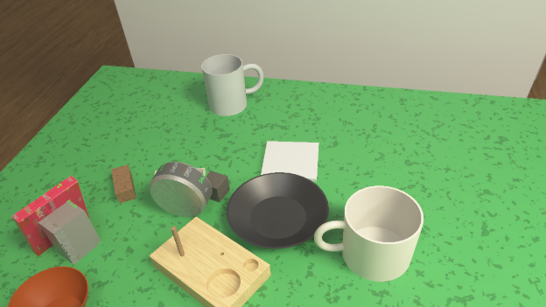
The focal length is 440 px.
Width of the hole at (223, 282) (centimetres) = 4.2
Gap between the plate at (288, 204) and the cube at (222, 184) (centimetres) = 2.3
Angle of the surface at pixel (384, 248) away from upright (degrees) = 0
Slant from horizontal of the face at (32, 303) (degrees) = 58
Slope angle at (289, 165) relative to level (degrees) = 0
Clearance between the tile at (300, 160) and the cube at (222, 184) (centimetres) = 5.2
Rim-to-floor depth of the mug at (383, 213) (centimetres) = 7.8
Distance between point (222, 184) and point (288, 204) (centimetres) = 10.3
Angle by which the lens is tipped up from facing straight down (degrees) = 49
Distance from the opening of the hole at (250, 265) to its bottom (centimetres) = 1.0
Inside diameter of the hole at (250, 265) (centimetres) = 2.0
